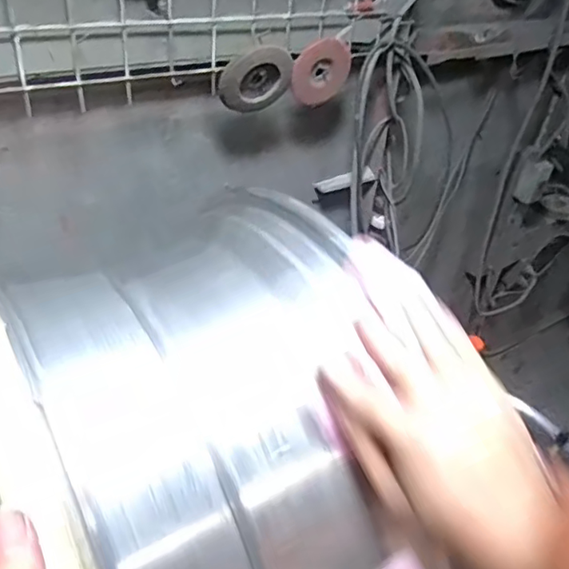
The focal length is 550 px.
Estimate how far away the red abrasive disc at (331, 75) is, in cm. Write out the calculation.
Endpoints: (321, 39), (320, 105)
Real size: about 8.8 cm
Size in pixels = sqrt((321 - 320)^2 + (105 - 39)^2) = 66 px
Depth = focal length * real size / size in pixels = 550 * 8.8 / 66 = 73.3 cm
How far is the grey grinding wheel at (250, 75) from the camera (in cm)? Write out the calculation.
Endpoints: (218, 78), (291, 78)
Real size: about 8.8 cm
Size in pixels = 291 - 218 = 73 px
Depth = focal length * real size / size in pixels = 550 * 8.8 / 73 = 66.3 cm
